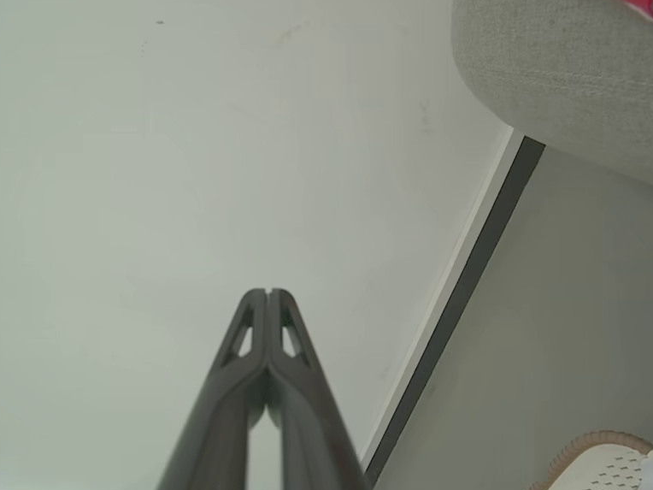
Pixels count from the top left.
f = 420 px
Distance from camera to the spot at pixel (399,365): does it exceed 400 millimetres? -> yes
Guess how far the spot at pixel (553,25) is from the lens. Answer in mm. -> Its depth is about 246 millimetres.
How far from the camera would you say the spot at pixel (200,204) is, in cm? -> Estimated at 63 centimetres.
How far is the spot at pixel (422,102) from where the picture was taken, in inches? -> Estimated at 25 inches.
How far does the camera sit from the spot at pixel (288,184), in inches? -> The depth is 25 inches.
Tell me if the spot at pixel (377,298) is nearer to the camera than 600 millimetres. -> no
